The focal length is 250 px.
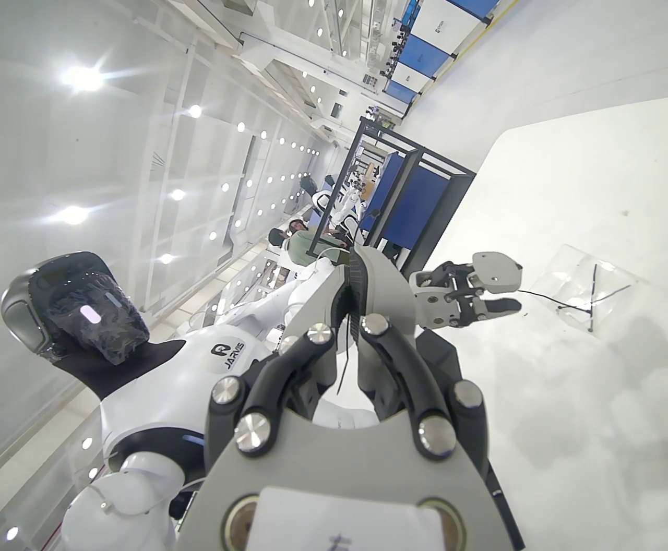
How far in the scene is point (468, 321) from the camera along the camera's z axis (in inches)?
11.78

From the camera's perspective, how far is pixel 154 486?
32.7 centimetres

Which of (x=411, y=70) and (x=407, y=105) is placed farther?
(x=407, y=105)

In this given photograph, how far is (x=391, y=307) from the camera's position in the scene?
9.9cm

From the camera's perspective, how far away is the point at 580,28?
1.410m

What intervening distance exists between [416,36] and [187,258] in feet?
19.476

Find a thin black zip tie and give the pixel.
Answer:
[347,348]

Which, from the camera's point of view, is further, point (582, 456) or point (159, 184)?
point (159, 184)

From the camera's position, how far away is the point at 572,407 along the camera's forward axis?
29.4cm

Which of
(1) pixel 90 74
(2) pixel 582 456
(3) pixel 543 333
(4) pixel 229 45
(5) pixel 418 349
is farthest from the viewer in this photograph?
(4) pixel 229 45

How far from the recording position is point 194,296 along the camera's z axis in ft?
18.898

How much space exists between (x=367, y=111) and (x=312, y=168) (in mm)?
1891

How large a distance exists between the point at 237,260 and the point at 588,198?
699.9 cm

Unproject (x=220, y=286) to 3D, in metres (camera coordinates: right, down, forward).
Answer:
(-2.733, 0.475, 6.052)

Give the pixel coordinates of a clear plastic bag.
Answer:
(617, 282)

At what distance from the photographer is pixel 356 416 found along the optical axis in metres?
0.598

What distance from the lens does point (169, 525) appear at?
1.051 ft

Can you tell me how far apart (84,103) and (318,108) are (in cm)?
492.2

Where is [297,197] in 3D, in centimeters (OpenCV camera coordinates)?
(-91.8, -182.9, 655.7)
